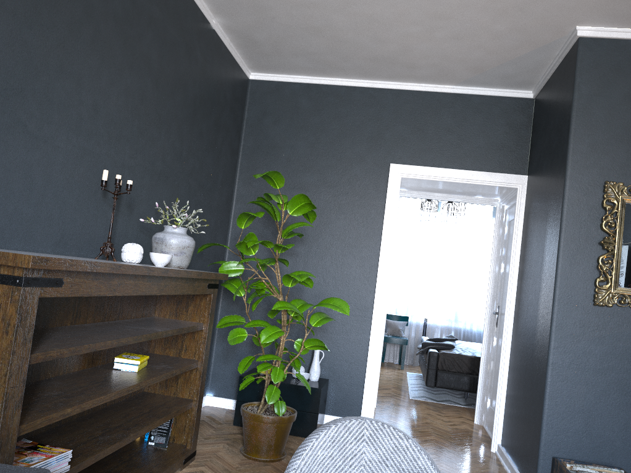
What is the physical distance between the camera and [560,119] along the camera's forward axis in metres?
3.72

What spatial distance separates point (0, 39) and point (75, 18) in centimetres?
50

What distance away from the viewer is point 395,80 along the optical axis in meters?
4.76

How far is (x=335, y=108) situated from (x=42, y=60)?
2.95 meters

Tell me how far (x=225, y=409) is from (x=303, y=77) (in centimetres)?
300

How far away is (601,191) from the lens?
3404mm

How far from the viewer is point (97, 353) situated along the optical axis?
9.34 feet

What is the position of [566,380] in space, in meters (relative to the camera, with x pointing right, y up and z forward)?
(1.53, -0.88, 3.33)

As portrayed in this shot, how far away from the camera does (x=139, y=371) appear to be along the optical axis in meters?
2.85

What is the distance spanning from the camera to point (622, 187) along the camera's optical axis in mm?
3363

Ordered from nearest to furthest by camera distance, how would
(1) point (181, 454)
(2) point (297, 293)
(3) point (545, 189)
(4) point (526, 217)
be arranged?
(1) point (181, 454) < (3) point (545, 189) < (4) point (526, 217) < (2) point (297, 293)

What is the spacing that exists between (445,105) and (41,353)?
12.7ft

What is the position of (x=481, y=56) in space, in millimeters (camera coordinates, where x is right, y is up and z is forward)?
(1235, 1337, 4086)

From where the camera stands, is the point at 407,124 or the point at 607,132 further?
the point at 407,124

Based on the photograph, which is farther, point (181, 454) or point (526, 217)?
point (526, 217)

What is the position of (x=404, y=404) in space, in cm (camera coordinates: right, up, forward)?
(95, -180, 583)

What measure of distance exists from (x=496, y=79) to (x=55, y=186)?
349 cm

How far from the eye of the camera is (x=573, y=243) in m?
3.40

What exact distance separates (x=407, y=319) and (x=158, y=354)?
6085mm

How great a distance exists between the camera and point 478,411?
5.33 m

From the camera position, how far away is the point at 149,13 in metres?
3.10

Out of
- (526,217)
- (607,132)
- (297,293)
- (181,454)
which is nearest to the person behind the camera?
(181,454)

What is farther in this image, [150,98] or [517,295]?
[517,295]
